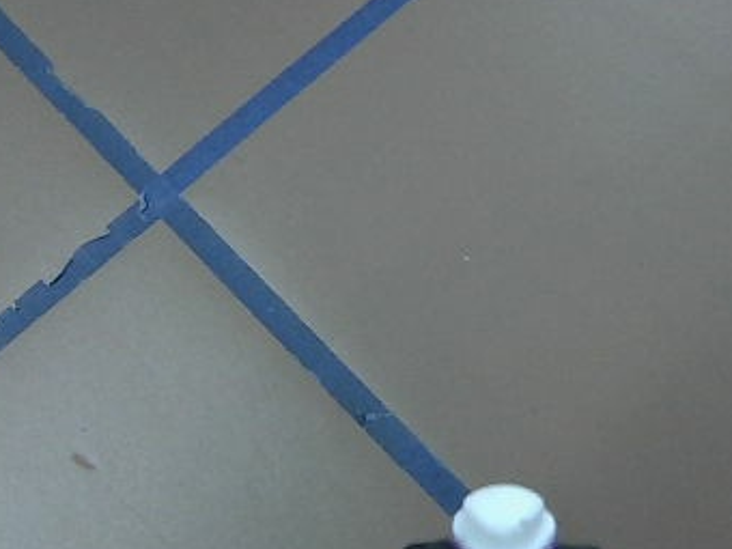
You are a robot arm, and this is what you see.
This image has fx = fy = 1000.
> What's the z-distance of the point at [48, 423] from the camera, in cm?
32.1cm
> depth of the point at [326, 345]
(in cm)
32.5cm
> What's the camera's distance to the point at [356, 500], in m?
0.311m
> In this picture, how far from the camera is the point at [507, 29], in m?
0.356m
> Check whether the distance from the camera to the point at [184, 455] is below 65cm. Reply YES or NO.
YES
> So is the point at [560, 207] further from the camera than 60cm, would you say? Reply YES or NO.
NO
